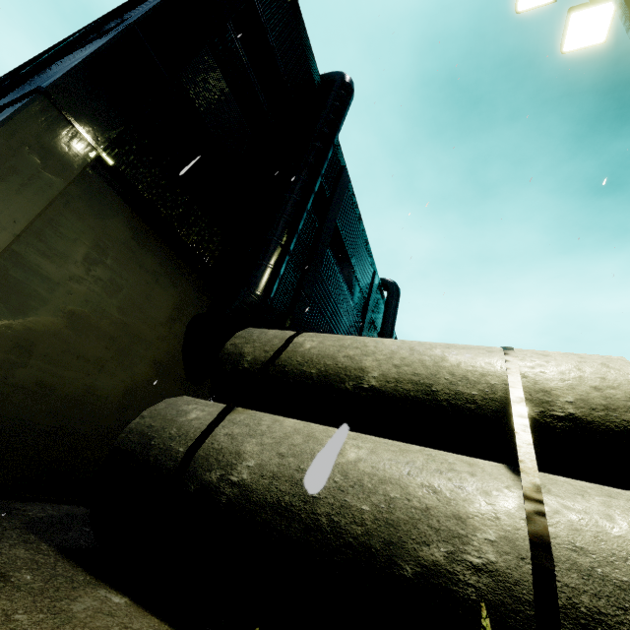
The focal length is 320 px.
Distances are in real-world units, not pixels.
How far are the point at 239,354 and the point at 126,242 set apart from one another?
10.5 ft

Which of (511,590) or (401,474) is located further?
(401,474)

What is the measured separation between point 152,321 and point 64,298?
1643mm

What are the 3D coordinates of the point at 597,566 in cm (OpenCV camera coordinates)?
(178, 159, 199)

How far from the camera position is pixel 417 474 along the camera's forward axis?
2746 mm

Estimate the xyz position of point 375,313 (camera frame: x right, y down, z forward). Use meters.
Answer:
(4.36, -0.11, 22.67)

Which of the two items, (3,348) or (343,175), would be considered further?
(343,175)

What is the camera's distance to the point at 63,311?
5105 mm

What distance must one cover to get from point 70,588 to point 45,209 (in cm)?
479

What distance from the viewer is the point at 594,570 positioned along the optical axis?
1979 mm

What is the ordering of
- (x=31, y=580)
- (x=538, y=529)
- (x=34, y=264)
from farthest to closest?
(x=34, y=264) > (x=31, y=580) > (x=538, y=529)

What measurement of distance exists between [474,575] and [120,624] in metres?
2.63

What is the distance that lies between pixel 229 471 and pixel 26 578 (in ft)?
5.73

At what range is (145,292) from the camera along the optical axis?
6.39 metres

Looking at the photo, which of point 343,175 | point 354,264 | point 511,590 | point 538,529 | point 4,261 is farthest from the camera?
point 354,264

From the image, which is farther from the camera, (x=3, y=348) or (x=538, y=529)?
(x=3, y=348)

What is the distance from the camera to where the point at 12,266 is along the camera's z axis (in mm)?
4508

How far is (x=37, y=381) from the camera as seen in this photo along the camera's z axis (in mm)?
4840

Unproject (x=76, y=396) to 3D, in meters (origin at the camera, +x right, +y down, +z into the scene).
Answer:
(-4.04, 1.37, 5.33)

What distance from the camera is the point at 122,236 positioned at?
592cm

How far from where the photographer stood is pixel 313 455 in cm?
309

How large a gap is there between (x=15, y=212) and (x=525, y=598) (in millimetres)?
6755

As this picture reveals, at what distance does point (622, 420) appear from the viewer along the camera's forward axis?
308 cm
